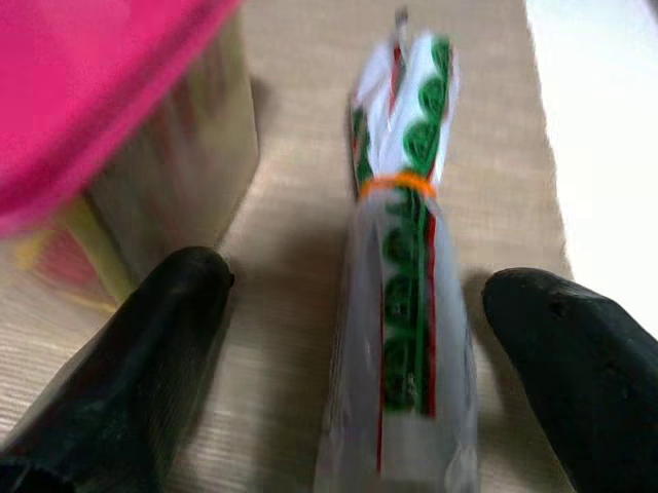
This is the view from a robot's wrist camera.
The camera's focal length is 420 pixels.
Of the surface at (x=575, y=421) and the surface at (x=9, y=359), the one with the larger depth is the surface at (x=9, y=359).
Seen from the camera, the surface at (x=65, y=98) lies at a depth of 6.7 cm.
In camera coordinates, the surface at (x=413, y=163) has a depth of 11.8 cm.
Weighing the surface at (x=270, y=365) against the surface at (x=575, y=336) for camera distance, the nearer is the surface at (x=575, y=336).
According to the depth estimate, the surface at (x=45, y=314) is 10.4 cm from the camera.
